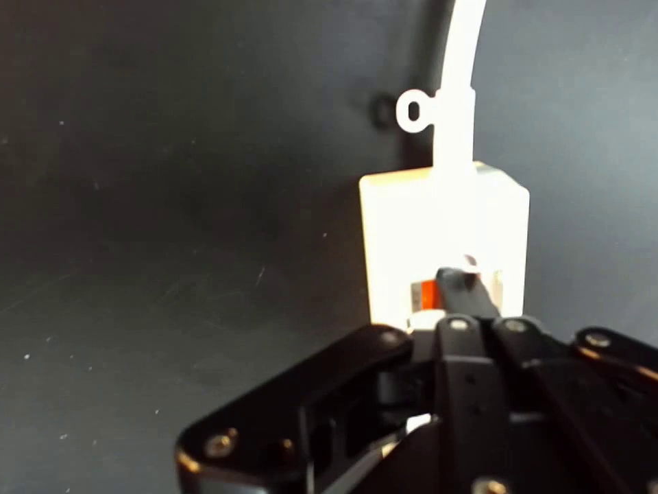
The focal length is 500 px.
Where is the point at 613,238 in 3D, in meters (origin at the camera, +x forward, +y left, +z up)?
(0.219, -0.130, 0.004)

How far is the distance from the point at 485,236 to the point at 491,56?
0.067 meters

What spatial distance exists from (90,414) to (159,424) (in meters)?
0.028

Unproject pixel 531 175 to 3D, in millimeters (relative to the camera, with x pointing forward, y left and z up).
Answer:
(203, -84, 30)

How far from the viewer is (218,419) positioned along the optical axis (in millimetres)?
93

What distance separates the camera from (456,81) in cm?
17.1

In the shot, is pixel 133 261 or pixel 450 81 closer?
pixel 450 81

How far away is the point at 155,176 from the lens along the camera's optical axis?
7.33 inches

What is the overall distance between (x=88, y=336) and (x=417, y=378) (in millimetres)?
144

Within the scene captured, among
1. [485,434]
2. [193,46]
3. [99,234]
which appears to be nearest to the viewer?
[485,434]

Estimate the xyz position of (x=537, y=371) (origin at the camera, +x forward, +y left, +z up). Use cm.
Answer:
(9.9, -4.2, -2.5)

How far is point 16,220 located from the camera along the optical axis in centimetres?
18.6

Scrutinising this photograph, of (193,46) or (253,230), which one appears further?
(253,230)

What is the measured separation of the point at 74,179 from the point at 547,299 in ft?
0.660

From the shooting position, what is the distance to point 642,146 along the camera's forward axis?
0.204 meters

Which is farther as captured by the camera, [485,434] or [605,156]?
[605,156]

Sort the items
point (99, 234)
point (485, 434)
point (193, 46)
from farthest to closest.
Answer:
point (99, 234)
point (193, 46)
point (485, 434)

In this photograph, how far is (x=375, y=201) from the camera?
0.588 feet

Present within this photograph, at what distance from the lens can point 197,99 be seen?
0.178 m

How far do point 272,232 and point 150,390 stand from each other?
0.287ft

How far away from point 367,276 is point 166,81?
10.5cm

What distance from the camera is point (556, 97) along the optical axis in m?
0.191

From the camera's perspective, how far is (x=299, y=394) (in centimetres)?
9.9
